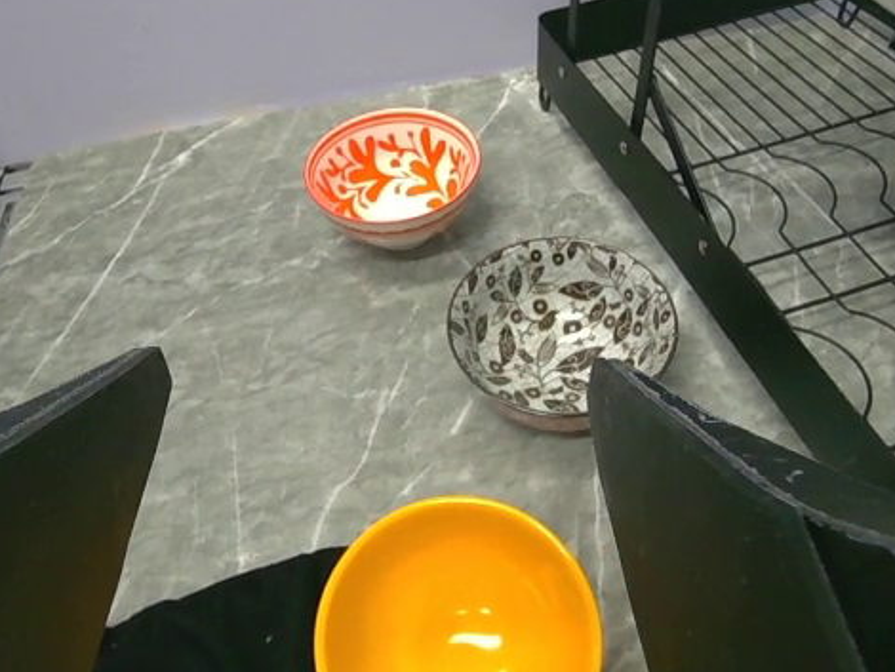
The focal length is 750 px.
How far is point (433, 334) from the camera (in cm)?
45.8
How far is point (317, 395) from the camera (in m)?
0.439
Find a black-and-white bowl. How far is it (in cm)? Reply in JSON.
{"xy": [549, 305], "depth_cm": 43.7}
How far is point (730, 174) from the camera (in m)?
0.518
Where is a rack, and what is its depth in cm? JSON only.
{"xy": [743, 98], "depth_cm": 57.2}
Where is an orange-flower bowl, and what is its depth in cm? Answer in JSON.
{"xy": [393, 174], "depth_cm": 53.1}
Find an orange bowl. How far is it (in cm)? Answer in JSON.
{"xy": [459, 625], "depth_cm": 32.3}
